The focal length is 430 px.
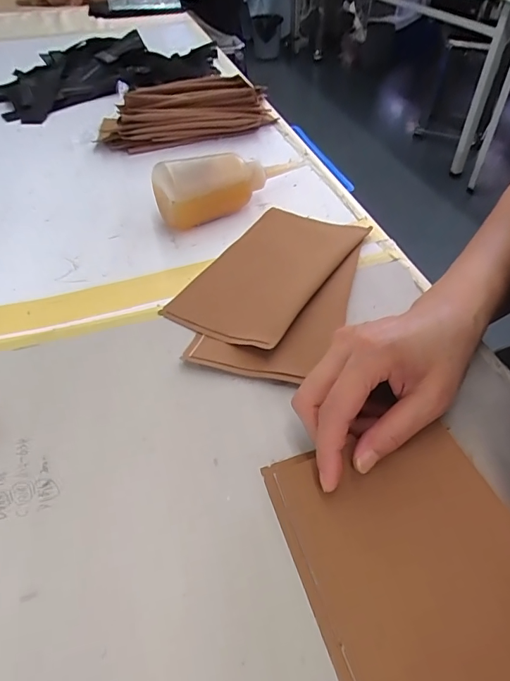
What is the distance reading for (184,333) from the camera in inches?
13.76

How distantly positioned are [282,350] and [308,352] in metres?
0.018

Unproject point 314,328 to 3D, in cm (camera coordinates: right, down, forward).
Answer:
(4.5, -0.9, 32.5)

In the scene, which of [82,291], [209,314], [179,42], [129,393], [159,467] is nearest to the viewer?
[159,467]

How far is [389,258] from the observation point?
399mm

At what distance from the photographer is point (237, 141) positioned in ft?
1.997

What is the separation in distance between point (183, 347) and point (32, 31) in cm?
125.6

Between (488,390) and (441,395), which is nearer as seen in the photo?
(441,395)

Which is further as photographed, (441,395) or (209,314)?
(209,314)

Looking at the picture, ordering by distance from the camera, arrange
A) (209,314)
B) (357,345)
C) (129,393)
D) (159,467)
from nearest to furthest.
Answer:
(357,345), (159,467), (129,393), (209,314)

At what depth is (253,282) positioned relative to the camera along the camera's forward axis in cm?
37.3

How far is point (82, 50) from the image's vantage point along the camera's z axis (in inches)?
32.54

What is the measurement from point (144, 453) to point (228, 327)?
11.4 cm

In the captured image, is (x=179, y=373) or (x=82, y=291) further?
(x=82, y=291)

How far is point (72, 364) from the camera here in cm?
32.9

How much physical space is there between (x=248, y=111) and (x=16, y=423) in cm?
50.5

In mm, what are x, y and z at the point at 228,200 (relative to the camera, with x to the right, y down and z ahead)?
(-27, -145, 447)

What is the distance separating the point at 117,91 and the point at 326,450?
741 mm

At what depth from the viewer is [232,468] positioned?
0.266 metres

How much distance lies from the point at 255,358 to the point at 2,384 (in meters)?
0.188

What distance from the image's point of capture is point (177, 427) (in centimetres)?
29.3

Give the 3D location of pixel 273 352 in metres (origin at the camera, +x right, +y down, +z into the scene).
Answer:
(0.014, 0.009, 0.313)

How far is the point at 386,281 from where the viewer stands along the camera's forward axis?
14.90 inches
